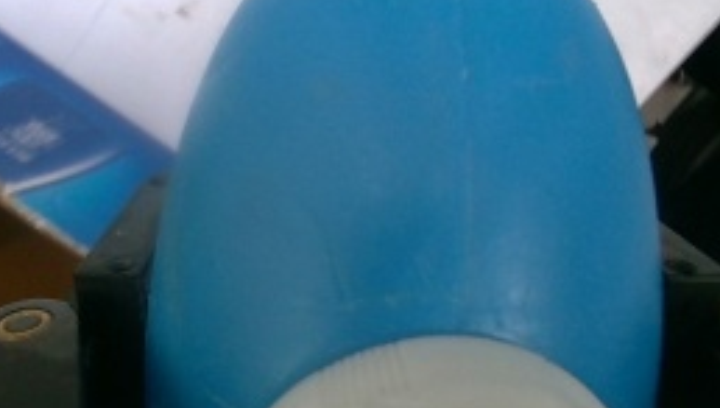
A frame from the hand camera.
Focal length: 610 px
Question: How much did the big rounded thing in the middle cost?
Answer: The photo doesn't show a price, so I can't tell what it cost.

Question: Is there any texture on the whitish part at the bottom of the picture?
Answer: Yes, it has fine ridges along its left side.

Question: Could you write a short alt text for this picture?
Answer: Close-up of a smooth blue plastic container with a whitish cap, between dark gripper parts.

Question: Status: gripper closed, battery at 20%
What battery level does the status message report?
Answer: 20%

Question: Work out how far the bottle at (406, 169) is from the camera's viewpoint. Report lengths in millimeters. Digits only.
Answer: 68

